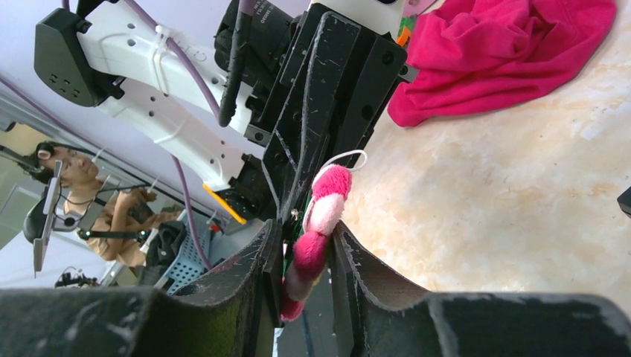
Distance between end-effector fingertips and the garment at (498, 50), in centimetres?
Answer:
Roughly 28.4 centimetres.
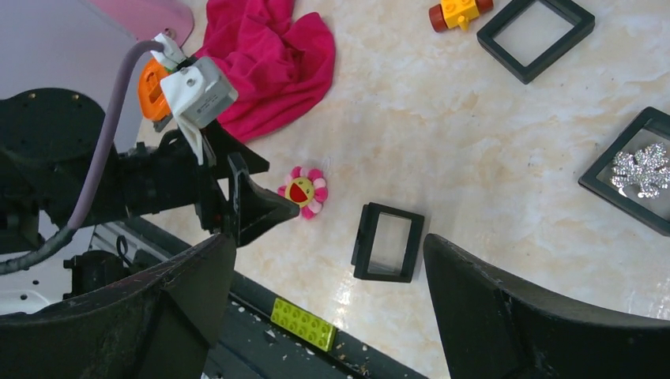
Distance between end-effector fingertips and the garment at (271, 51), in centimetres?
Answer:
Roughly 36.8 centimetres.
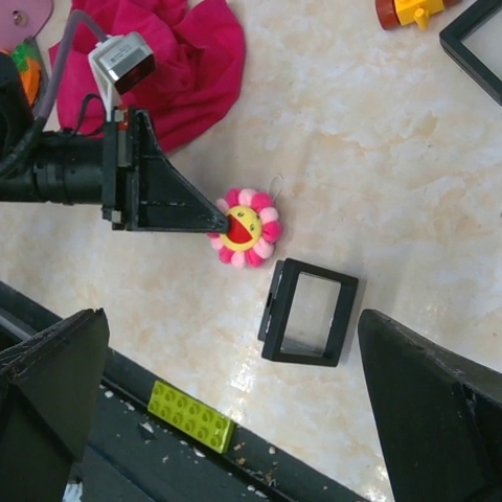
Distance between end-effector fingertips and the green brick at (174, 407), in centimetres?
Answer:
Roughly 31.5 centimetres.
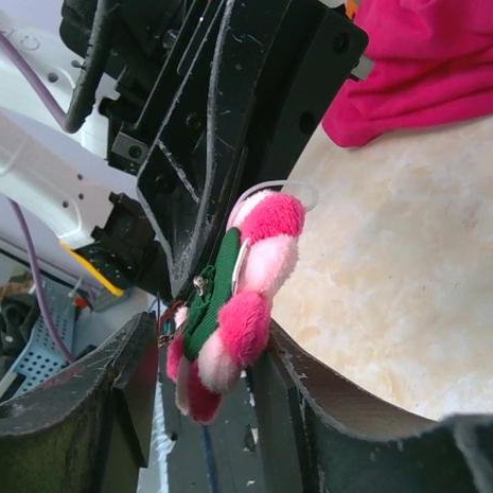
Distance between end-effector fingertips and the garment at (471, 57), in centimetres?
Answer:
Roughly 29.8 centimetres.
